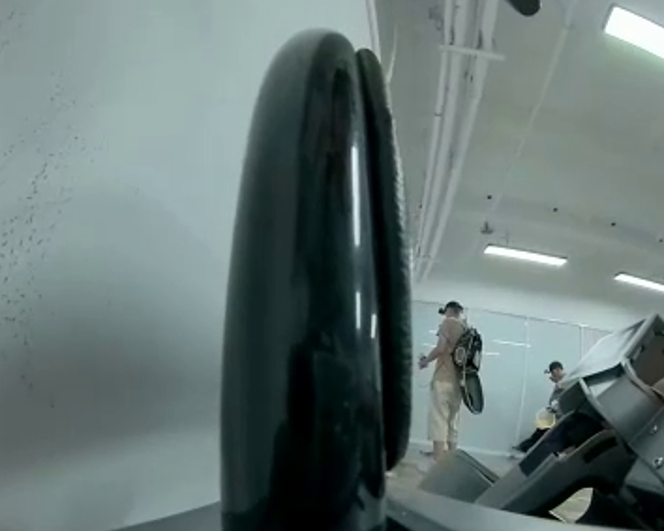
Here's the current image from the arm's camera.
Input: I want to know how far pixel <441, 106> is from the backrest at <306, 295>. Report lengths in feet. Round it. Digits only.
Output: 7
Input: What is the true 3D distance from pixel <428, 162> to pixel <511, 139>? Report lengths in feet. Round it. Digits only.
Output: 3
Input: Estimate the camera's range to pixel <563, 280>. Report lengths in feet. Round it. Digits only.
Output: 11
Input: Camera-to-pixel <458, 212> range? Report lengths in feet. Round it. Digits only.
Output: 11
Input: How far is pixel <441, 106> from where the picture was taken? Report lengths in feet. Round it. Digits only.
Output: 6
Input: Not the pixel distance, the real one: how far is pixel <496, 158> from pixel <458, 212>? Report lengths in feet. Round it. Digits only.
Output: 3
